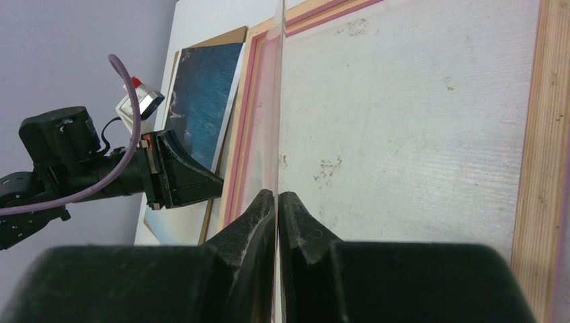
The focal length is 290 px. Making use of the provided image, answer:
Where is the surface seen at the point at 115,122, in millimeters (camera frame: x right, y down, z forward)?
(-413, -96, 714)

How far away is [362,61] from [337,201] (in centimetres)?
13.4

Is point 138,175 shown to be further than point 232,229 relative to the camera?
Yes

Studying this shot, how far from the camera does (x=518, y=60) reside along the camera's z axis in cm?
18.3

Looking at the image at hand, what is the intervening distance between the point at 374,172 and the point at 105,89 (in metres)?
0.699

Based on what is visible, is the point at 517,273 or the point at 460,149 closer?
the point at 517,273

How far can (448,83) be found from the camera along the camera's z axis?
0.214m

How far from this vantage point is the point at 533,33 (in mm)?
180

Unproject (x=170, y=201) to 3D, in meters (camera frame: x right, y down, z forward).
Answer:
(-0.146, 0.053, 0.379)

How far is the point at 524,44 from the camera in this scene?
182mm

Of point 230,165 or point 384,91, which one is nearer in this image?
point 384,91

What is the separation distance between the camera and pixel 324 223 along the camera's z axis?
0.929ft

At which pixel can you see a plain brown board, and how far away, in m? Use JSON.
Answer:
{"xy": [222, 40], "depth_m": 0.504}

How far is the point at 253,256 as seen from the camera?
7.6 cm

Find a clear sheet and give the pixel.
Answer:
(269, 108)

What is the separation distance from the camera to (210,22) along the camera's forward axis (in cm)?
55.9

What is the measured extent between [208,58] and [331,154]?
1.157 ft

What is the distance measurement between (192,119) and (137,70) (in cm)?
31.2

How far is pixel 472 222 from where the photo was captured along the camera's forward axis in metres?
0.190
